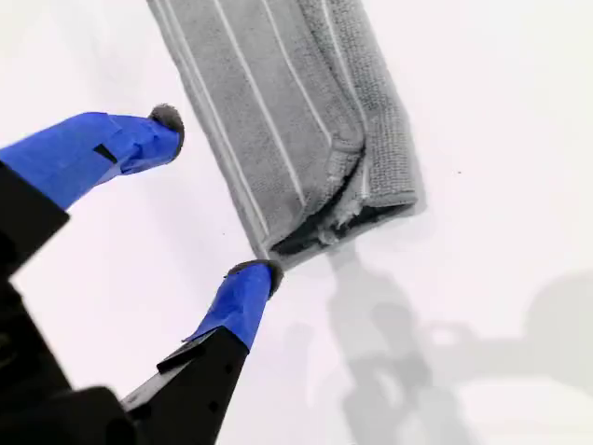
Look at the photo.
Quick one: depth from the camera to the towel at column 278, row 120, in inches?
8.1 inches

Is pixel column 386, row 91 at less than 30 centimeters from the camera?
Yes

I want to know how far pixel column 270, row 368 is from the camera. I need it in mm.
233 millimeters

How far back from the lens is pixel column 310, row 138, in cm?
19.6 centimeters

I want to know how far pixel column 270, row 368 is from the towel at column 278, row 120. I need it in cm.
13.3 centimeters

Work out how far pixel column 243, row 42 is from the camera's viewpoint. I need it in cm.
21.2 centimeters

